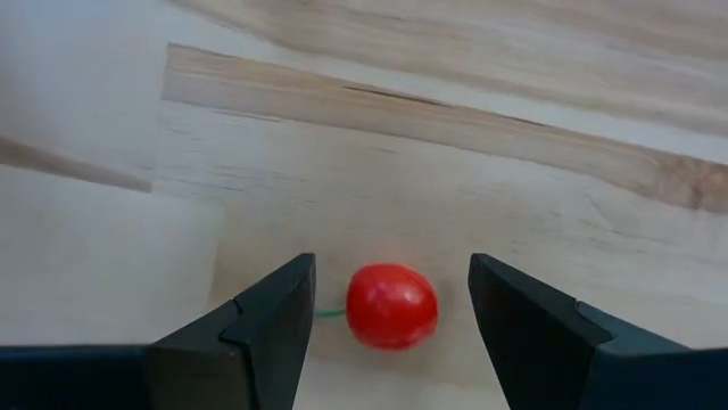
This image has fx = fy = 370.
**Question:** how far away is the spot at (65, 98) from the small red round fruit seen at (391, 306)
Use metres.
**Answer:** Roughly 0.110 m in a straight line.

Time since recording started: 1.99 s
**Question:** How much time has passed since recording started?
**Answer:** 1.99 seconds

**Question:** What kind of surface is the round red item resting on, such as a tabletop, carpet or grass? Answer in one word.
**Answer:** Tabletop

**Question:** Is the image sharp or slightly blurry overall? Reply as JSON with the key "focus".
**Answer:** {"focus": "slightly blurry"}

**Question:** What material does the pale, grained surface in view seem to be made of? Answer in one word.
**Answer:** Wood

